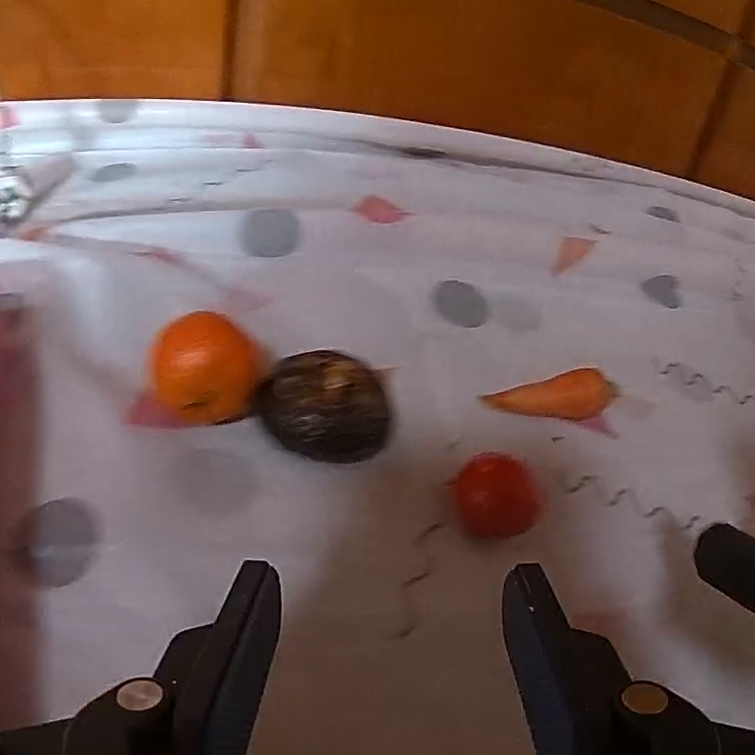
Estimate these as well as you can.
In a top-to-bottom list of what's in the photo, would the orange @ (200, 362) be placed after the red tomato @ (497, 495)? -> No
To give the dark brown round fruit @ (323, 404) more sideways clearance from the orange @ (200, 362), which way should the dark brown round fruit @ (323, 404) be slid in the image, left or right? -> Right
Suppose the image is mirrored so that its left and right trade places. Is the carrot @ (575, 395) then on the right or left side? -> Left
Sliding the red tomato @ (497, 495) straight sideways in the image until it meets the orange @ (200, 362), which direction would it travel: left or right? -> Left
Nudging the red tomato @ (497, 495) so it sits nearer the image's vertical centre line means moving it which way, right or left? -> Left
